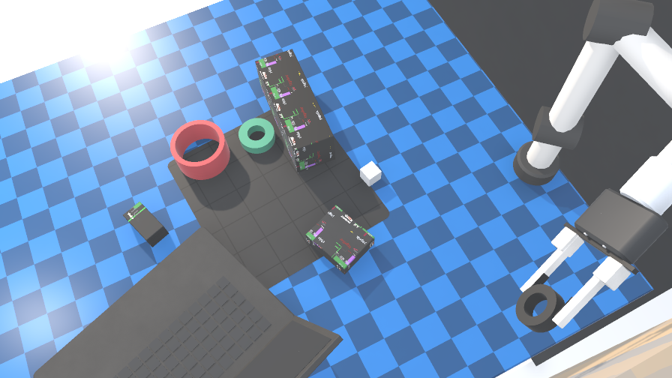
1. In this picture, how far from the camera is the block near x=370, y=173?
94.8 centimeters.
2. Straight-line distance, point x=244, y=352 to the box near x=145, y=224?
26.4 centimeters.
3. Is point x=223, y=282 less than 38 centimeters away from where the picture was taken?
No.
4. Point x=263, y=236 and point x=169, y=33: which is further from the camera?
Point x=169, y=33.
5. Report the depth value at the box near x=145, y=224.
91.0 centimeters.
